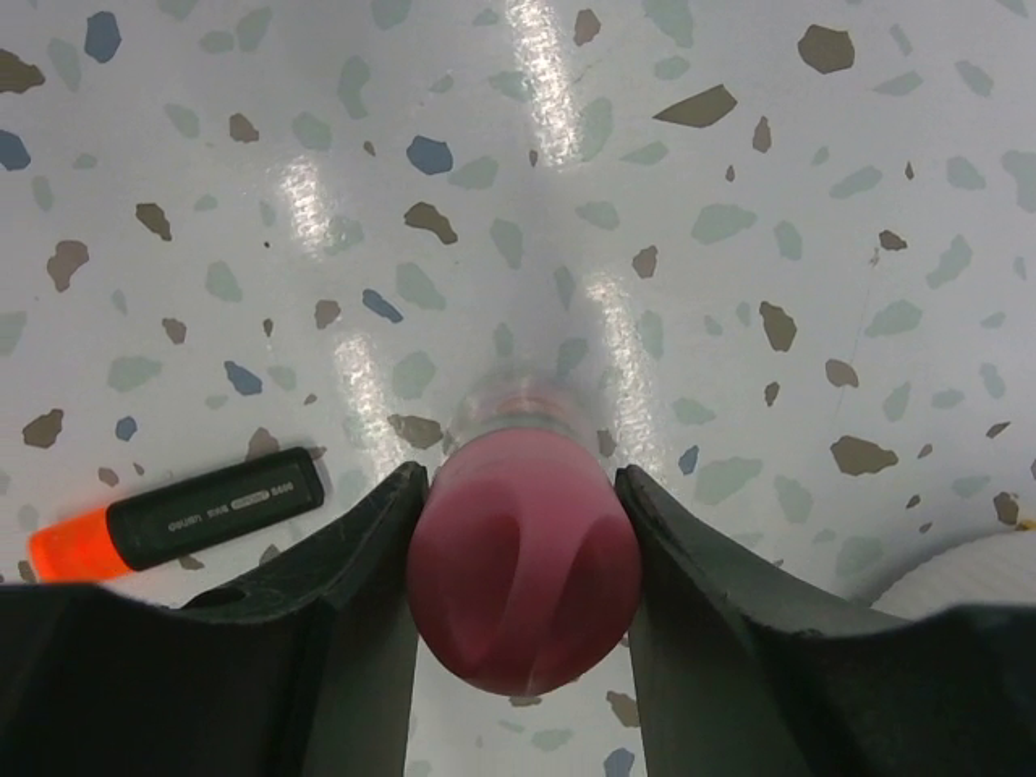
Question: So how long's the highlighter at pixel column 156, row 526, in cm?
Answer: The longest visible dimension of the highlighter at pixel column 156, row 526 is 10.8 cm.

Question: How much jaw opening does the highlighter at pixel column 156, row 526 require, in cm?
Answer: To grasp the highlighter at pixel column 156, row 526, the gripper must open about 2.5 cm.

